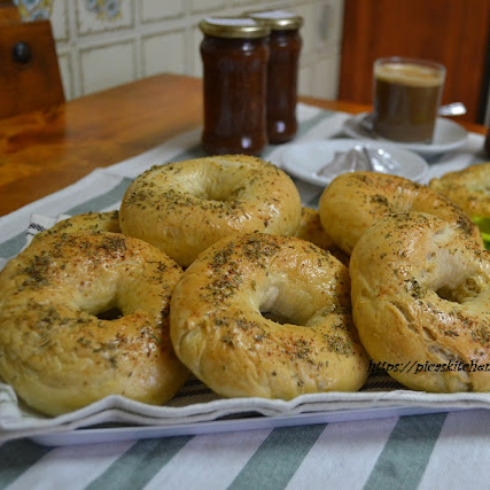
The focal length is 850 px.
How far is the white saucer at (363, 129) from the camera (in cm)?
96.1
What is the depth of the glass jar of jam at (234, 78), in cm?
81.1
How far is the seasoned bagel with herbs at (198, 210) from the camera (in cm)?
61.8
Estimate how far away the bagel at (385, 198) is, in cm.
65.1
